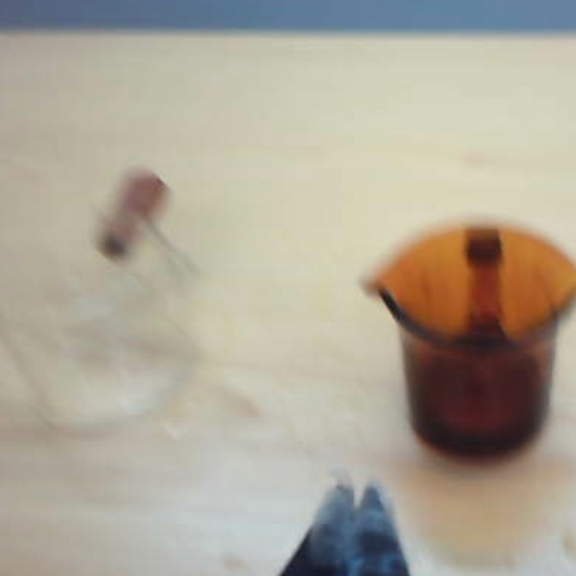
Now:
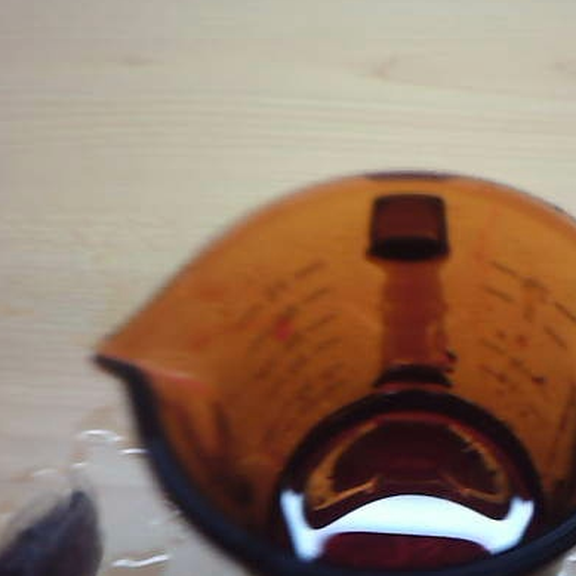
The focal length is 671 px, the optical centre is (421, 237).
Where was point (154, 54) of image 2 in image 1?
[330, 148]
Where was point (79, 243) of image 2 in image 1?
[301, 262]
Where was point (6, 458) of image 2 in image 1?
[282, 363]
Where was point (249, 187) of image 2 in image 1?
[394, 233]
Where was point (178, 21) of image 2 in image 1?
[343, 126]
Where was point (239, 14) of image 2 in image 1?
[382, 121]
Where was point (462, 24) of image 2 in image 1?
[532, 128]
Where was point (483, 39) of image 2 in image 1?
[546, 139]
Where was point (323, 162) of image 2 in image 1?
[438, 219]
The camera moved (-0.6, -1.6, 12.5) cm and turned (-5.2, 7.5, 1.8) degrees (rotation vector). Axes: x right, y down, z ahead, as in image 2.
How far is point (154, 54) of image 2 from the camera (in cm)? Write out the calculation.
Same point in image 1: (330, 148)
Lens distortion: small
With the camera's turn undone = (330, 148) rotated by (5.2, -7.5, -1.8) degrees = (232, 86)
Parallax in x = 232 - 154 = 78 px
Pixels from centre = 232 - 421 = -189 px
Depth = (focal length * move right - pixels from centre * move ahead) / parallax = (671 * (-0.6) - (-189) * 12.5) / 78 = (-402.6 - (-2362.5)) / 78 = 1959.9 / 78 = 25.1 cm
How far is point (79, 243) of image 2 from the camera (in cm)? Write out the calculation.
Same point in image 1: (301, 262)
Lens distortion: small
With the camera's turn undone = (301, 262) rotated by (5.2, -7.5, -1.8) degrees = (207, 206)
Parallax in x = 207 - 79 = 128 px
Pixels from centre = 207 - 421 = -214 px
Depth = (focal length * move right - pixels from centre * move ahead) / parallax = (671 * (-0.6) - (-214) * 12.5) / 128 = (-402.6 - (-2675)) / 128 = 2272.4 / 128 = 17.8 cm
